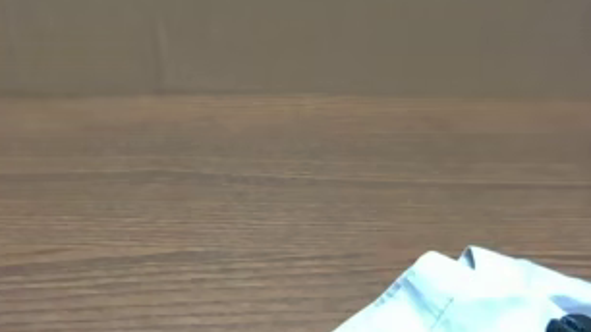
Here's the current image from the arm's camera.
Of the surface at column 564, row 168 and the surface at column 159, row 58, which one is farther from the camera?

surface at column 159, row 58

Camera-to-surface at column 74, row 213 range in millimeters? No need to be exact.

448

Which one's further back, the surface at column 410, row 4 or the surface at column 55, row 278?

surface at column 410, row 4

Distance of the surface at column 578, row 26 from the lens in millimeters? No need to be exact.

601

Tell me the distance between the camera and the surface at column 557, row 232. Measure in millimeters. No need to be exact.

440

